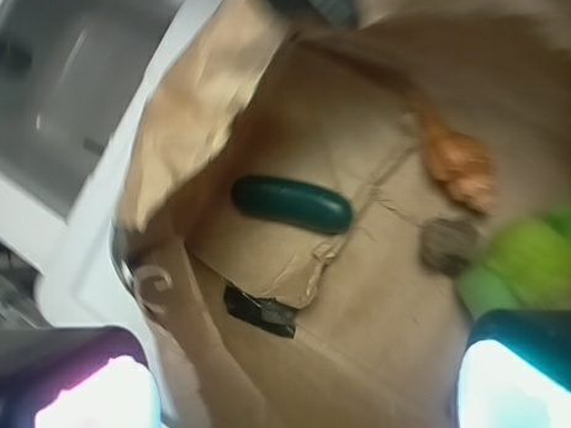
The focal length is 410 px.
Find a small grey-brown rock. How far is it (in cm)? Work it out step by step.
Location: (450, 244)
Opposite edges: (420, 244), (478, 249)
Apparent size = sqrt((478 - 420)^2 + (249 - 244)^2) = 58 px
True size ≈ 3.0 cm
Depth = focal length * true size / apparent size = 410 * 3.0 / 58 = 21.2 cm
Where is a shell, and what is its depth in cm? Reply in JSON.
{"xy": [456, 162], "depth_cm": 21.6}
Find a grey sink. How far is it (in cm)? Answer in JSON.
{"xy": [48, 68], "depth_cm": 31.3}
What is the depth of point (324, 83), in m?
0.25
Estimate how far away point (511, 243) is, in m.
0.20
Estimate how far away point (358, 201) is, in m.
0.25
